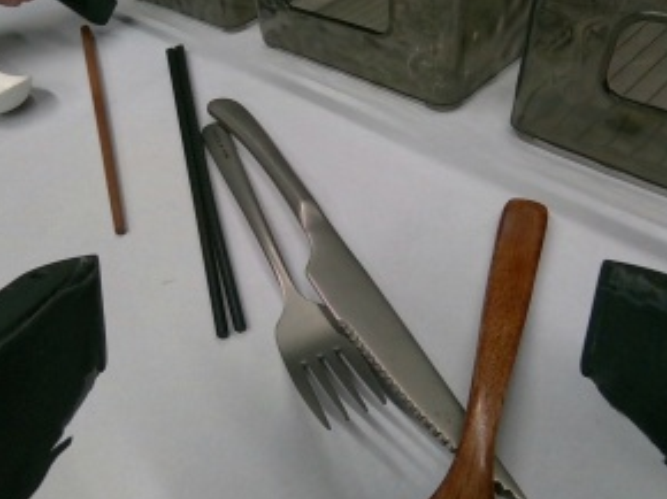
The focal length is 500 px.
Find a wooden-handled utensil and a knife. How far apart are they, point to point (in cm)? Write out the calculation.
Wooden-handled utensil: at (493, 352), depth ≈ 15.1 cm
Knife: at (371, 325), depth ≈ 16.8 cm
Difference across the image ≈ 3.5 cm
Depth difference = 16.8 - 15.1 = 1.7 cm
Total distance = sqrt(difference across the image^2 + depth difference^2) = sqrt(3.5^2 + 1.7^2) = 3.9 cm
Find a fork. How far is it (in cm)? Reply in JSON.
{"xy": [320, 355], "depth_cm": 16.6}
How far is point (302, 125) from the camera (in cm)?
26.0
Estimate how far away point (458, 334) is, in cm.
16.5
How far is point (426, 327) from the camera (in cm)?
16.9
